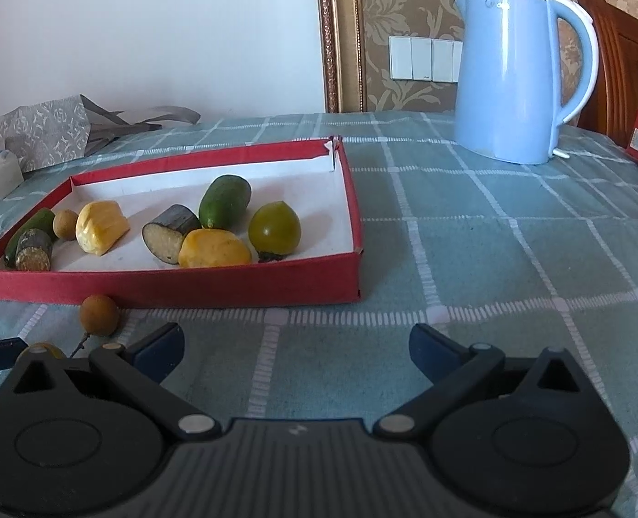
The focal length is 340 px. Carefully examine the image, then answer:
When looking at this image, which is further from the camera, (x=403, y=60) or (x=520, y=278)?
(x=403, y=60)

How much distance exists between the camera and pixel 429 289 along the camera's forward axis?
20.3 centimetres

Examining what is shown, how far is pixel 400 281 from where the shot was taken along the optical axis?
0.694ft

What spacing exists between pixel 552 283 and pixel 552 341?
0.178ft

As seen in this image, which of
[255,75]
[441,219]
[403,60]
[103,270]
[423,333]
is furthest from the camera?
[255,75]

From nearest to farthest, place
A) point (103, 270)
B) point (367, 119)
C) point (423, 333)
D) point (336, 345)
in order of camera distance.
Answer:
point (423, 333)
point (336, 345)
point (103, 270)
point (367, 119)

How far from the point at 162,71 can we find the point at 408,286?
2.599 ft

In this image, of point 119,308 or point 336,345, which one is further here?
point 119,308

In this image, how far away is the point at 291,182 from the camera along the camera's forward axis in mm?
321

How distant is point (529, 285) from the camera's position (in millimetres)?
198

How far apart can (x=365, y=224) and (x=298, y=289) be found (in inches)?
4.19

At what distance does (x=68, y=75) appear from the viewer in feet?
2.145

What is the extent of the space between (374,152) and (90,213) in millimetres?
320

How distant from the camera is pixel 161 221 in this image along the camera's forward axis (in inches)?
8.47

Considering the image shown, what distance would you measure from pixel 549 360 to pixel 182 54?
2.821 feet

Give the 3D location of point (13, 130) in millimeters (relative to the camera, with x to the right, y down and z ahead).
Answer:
(-591, -243, 429)

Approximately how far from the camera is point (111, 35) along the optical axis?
0.606 metres

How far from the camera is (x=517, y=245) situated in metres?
0.234

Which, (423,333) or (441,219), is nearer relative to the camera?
(423,333)

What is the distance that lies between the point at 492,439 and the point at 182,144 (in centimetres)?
54.7

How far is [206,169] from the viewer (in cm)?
33.2

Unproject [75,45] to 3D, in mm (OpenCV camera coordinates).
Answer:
(-644, -570, 606)

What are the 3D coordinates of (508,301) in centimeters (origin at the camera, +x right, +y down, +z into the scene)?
(11.8, 2.7, 18.8)
